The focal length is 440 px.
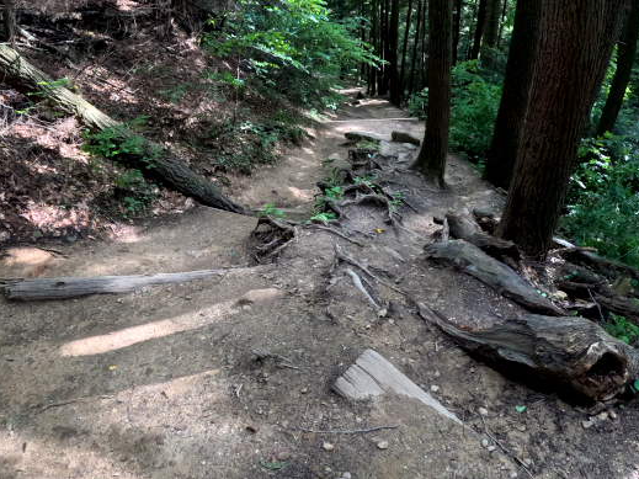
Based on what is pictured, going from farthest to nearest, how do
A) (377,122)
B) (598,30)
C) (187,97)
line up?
(377,122), (187,97), (598,30)

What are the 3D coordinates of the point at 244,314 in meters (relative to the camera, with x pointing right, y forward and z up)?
(-0.75, 4.33, -0.74)

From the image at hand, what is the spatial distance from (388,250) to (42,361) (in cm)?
403

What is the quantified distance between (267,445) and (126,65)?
11.0m

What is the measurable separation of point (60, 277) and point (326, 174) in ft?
22.7

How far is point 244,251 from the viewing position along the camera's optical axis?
628 centimetres

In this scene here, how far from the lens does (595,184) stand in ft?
27.7

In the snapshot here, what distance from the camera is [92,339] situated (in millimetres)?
4249

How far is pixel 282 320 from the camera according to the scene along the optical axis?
13.7 ft

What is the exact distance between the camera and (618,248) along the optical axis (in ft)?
23.3

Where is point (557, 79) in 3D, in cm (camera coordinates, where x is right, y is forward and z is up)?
(260, 514, 176)

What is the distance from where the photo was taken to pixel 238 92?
39.1ft

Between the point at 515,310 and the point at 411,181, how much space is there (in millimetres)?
5065

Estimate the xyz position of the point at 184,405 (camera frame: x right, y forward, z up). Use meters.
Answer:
(-1.02, 3.27, -1.25)

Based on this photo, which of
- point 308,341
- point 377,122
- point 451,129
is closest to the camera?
point 308,341

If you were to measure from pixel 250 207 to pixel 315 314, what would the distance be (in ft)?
16.0

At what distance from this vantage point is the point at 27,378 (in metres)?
3.70

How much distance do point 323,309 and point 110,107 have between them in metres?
7.70

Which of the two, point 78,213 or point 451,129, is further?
point 451,129

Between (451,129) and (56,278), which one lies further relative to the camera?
(451,129)

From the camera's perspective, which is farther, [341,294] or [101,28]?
[101,28]

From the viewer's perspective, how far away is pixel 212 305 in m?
4.60

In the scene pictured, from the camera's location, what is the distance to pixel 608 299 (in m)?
5.01
